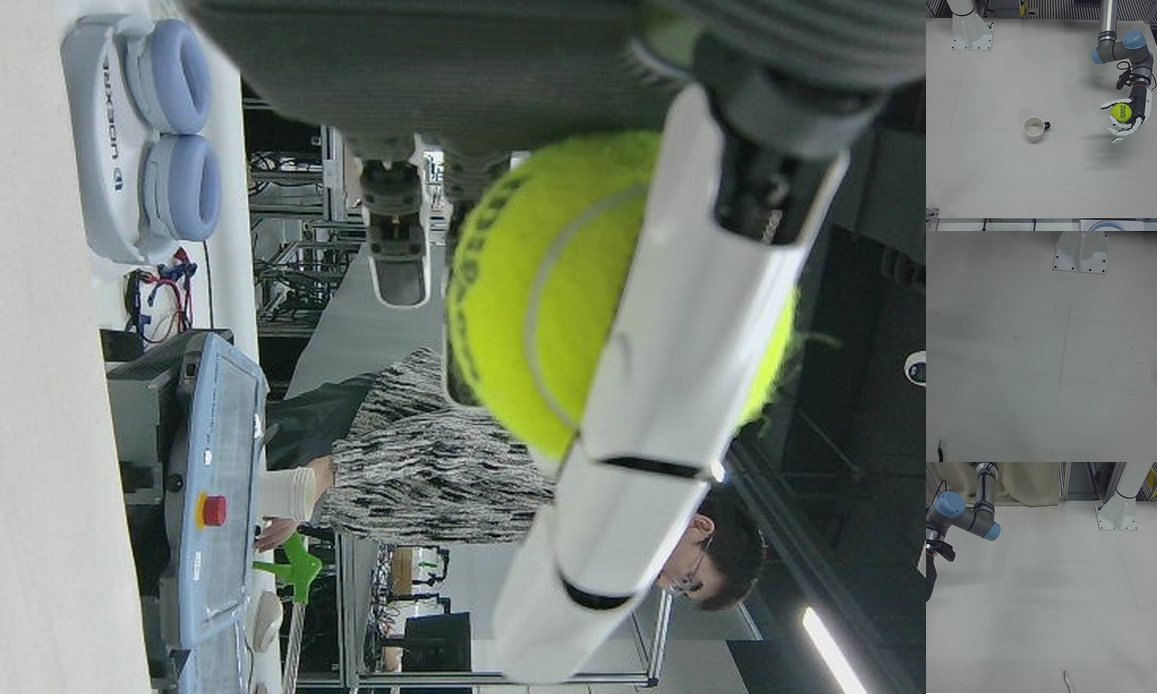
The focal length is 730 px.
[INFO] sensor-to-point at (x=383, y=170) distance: 16cm
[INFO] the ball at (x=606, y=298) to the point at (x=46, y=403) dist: 45cm
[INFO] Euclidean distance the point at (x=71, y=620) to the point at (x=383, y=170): 47cm
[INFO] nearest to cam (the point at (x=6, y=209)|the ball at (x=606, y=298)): The ball at (x=606, y=298)
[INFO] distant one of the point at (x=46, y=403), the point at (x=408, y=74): The point at (x=46, y=403)
